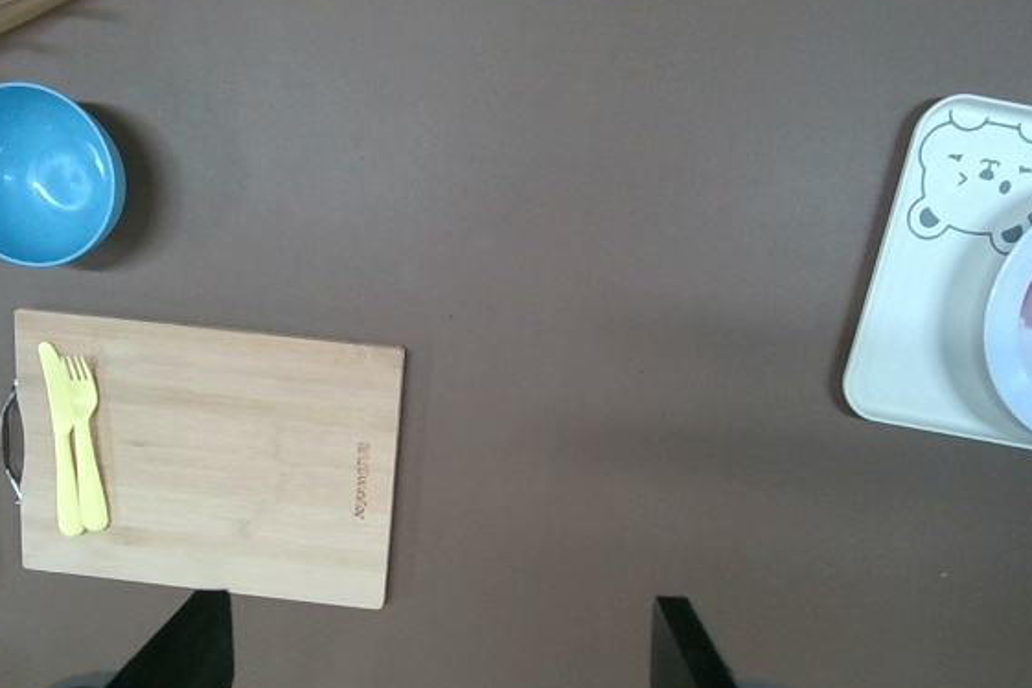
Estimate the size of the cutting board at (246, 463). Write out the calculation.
Actual size ≈ 32.4 cm
Edges: (24, 441), (392, 478)
Size in pixels = √((392 − 24)² + (478 − 441)²) = 370 px
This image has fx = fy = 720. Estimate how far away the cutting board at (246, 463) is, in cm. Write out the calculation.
Distance from the camera = focal length × actual size / size in pixels = 720 × 32.4 / 370 = 63.0 cm
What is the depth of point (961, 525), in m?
0.623
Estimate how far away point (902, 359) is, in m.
0.593
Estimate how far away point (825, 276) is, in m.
0.587
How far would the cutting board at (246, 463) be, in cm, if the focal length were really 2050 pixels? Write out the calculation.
Distance from the camera = focal length × actual size / size in pixels = 2050 × 32.4 / 370 = 179.5 cm
